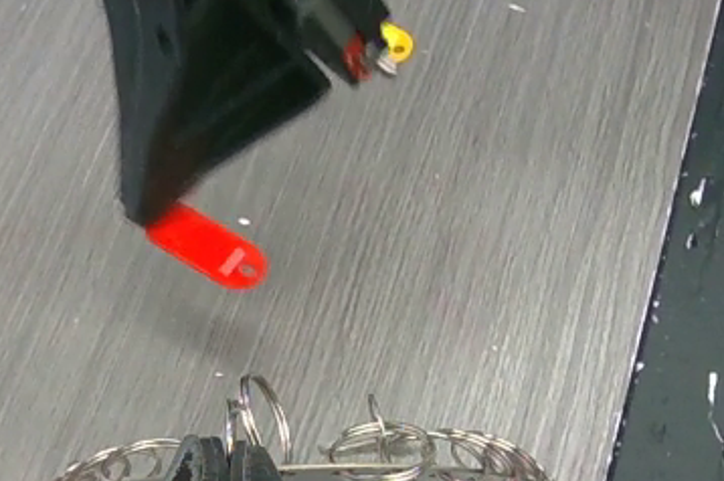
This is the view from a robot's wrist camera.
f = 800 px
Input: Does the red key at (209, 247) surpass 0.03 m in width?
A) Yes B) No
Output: B) No
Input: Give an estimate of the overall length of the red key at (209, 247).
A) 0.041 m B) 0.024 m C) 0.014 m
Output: A) 0.041 m
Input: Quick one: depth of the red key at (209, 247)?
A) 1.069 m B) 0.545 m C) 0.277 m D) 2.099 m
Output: C) 0.277 m
